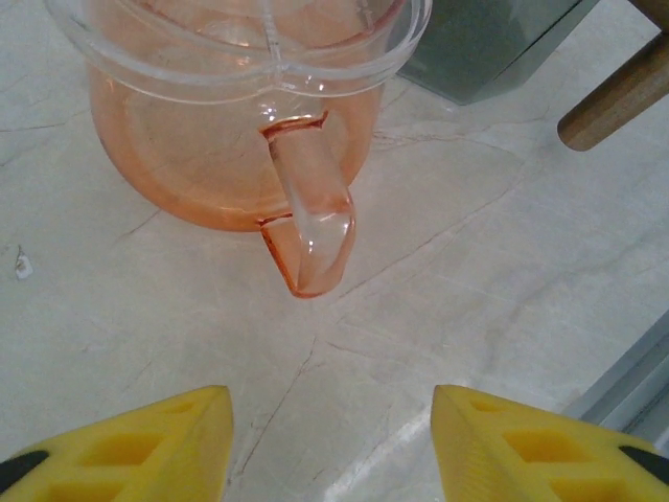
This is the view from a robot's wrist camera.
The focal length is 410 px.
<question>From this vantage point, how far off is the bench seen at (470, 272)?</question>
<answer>178 millimeters</answer>
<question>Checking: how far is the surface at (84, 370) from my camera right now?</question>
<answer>137 millimeters</answer>
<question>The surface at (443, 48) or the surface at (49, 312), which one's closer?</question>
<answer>The surface at (49, 312)</answer>
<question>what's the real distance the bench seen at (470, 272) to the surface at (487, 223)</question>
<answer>25 millimeters</answer>
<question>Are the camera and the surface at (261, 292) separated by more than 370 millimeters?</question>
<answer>No</answer>
